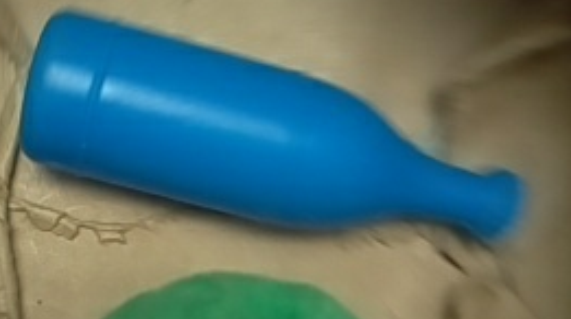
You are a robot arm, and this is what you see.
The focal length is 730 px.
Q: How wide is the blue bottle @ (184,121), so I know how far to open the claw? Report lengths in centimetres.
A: 3.2 cm
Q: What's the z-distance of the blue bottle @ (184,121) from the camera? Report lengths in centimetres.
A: 14.7 cm
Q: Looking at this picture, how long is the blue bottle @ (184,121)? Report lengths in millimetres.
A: 115 mm
